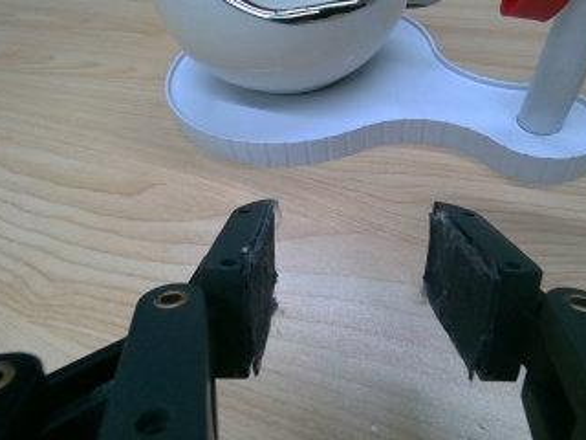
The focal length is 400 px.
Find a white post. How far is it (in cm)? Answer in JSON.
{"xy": [583, 30], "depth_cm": 14.8}
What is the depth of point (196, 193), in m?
0.202
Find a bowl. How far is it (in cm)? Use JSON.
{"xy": [279, 46], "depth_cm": 17.4}
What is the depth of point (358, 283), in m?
0.160
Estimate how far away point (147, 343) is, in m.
0.059
